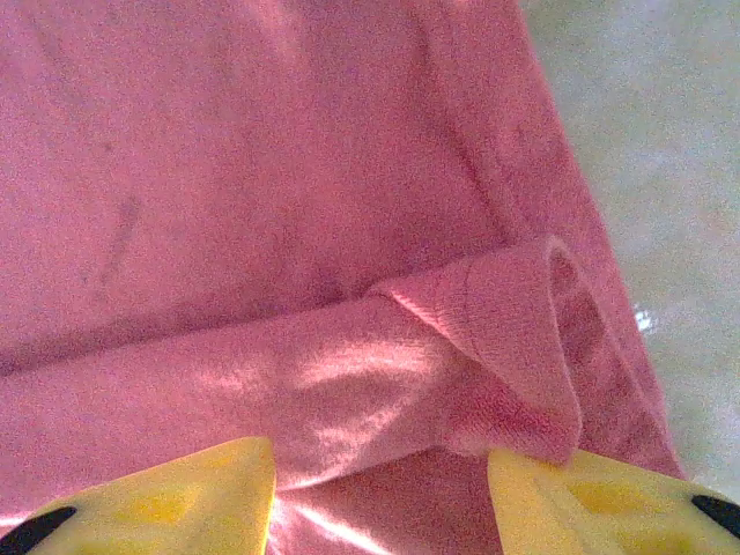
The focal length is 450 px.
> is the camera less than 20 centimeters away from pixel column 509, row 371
yes
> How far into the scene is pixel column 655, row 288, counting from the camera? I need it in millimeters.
95 millimeters
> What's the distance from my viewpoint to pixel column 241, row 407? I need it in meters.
0.102 meters
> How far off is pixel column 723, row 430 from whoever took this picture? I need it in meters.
0.102 meters
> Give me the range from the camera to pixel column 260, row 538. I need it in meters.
0.085 meters
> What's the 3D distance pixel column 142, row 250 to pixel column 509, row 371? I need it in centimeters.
9.1 centimeters
